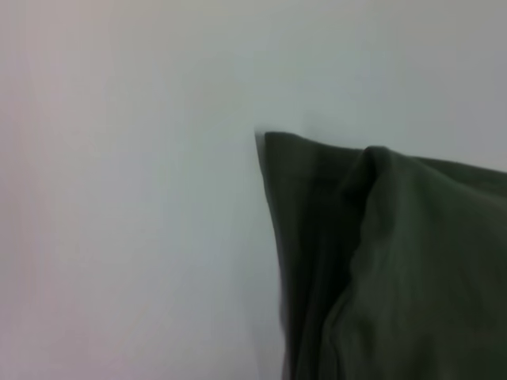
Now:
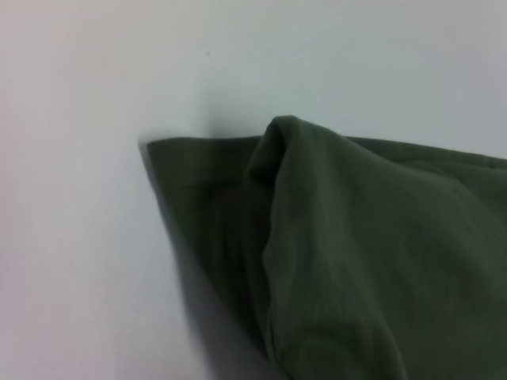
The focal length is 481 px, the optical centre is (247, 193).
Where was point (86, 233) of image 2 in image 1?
[211, 230]
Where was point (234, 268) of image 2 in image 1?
[326, 268]
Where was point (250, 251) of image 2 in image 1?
[340, 253]
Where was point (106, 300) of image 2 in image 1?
[226, 286]
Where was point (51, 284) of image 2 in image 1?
[186, 270]
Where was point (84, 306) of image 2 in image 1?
[210, 290]
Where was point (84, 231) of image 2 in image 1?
[209, 228]
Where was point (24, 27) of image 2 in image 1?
[165, 61]
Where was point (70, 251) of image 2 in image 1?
[199, 244]
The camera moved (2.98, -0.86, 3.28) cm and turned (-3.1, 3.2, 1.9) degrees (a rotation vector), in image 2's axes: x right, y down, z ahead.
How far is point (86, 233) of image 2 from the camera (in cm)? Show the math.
Match in image 1: (211, 230)
Lens distortion: small
With the camera's turn undone = (211, 230) rotated by (3.1, -3.2, -1.9) degrees = (185, 206)
Disparity in x = 185 - 86 = 99 px
Pixels from centre = 185 - 247 = -62 px
Depth = (focal length * move right - pixels from centre * move ahead) / disparity = (481 * 2.98 - (-62) * 3.28) / 99 = (1433.38 - (-203.36)) / 99 = 1636.74 / 99 = 16.5 cm
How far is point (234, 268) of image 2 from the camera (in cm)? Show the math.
Match in image 1: (326, 268)
Lens distortion: small
With the camera's turn undone = (326, 268) rotated by (3.1, -3.2, -1.9) degrees = (300, 239)
Disparity in x = 300 - 234 = 66 px
Pixels from centre = 300 - 247 = 53 px
Depth = (focal length * move right - pixels from centre * move ahead) / disparity = (481 * 2.98 - 53 * 3.28) / 66 = (1433.38 - 173.84) / 66 = 1259.54 / 66 = 19.1 cm
